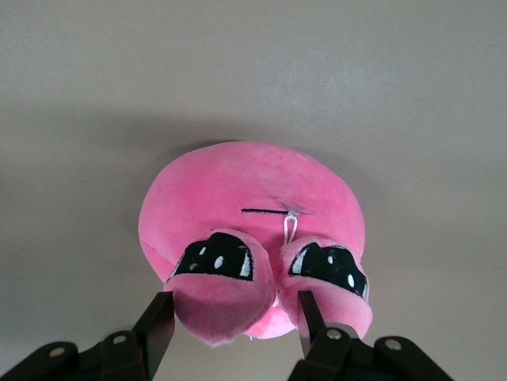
hand lateral shift for the toy: 7 mm to the right.
TCP approach distance the toy: 28 mm.
up/down move to align with the toy (tool frame): 37 mm up.
